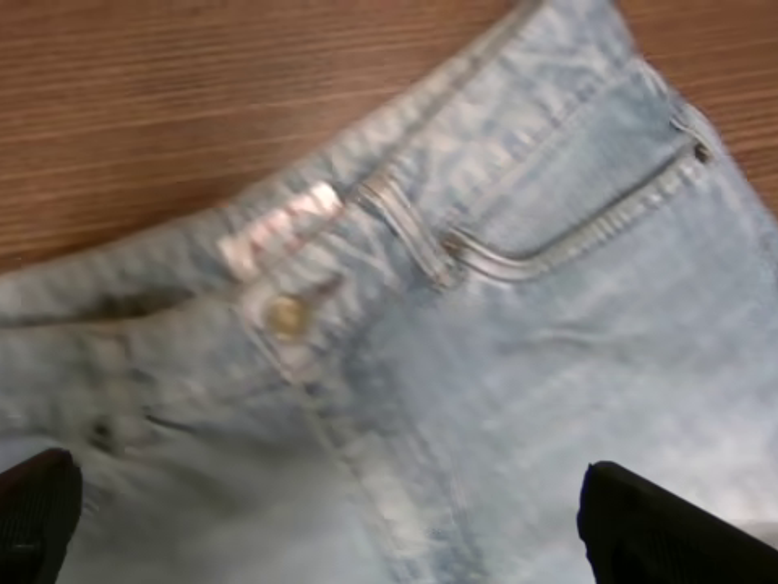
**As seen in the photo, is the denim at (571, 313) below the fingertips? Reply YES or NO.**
NO.

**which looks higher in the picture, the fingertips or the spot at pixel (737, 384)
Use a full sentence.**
The spot at pixel (737, 384) is higher in the picture.

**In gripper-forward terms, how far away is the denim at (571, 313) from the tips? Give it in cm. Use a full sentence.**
The along-axis distance from the fingertips to the denim at (571, 313) works out to 13.7cm.

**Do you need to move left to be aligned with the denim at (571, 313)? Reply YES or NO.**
NO

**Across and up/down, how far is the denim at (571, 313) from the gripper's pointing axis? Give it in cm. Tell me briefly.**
Move 10.6cm to the right and 3.9cm down.

